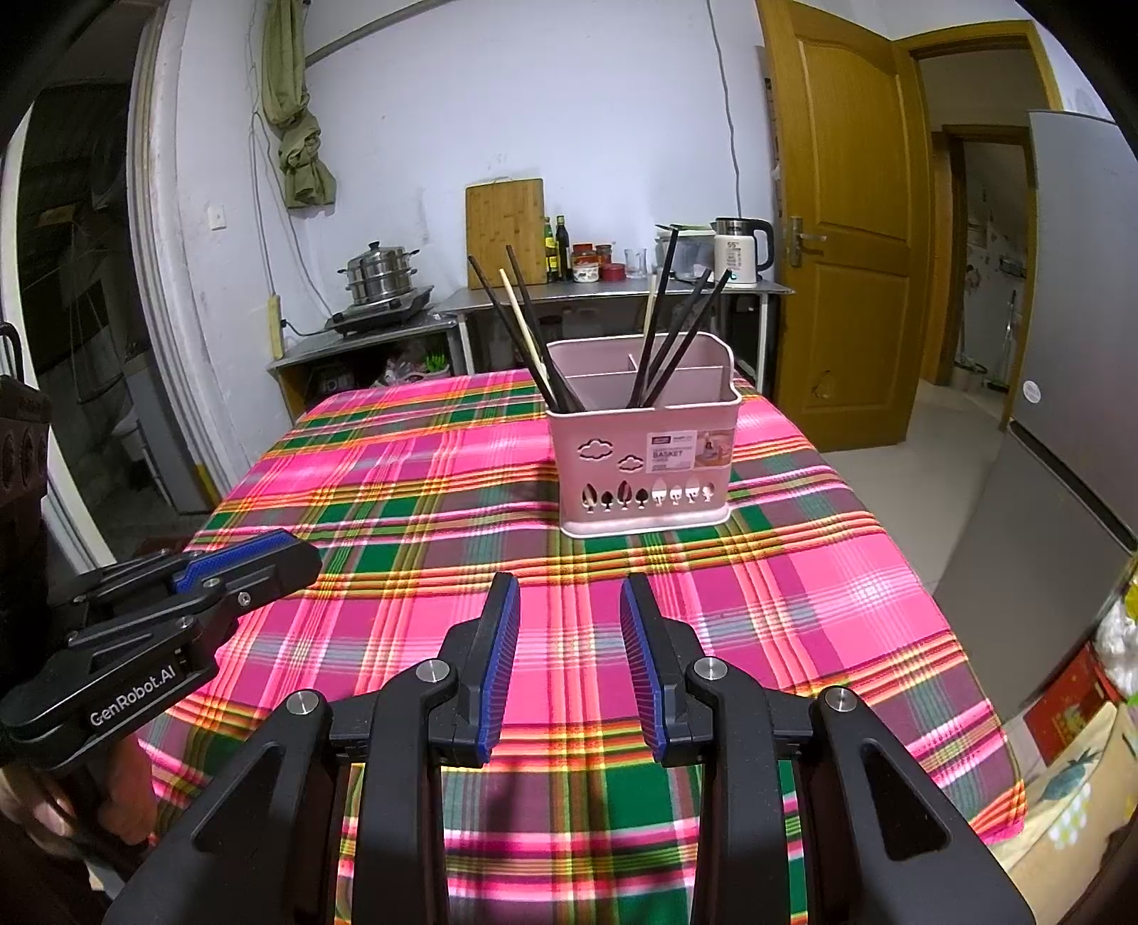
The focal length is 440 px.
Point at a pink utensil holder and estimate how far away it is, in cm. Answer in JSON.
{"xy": [634, 470], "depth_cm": 33.4}
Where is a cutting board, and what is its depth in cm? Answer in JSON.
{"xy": [507, 210], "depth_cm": 146.3}
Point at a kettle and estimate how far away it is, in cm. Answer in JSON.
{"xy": [737, 252], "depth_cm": 118.8}
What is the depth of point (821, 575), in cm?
29.1
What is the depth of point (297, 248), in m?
1.36
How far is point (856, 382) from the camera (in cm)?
152.7
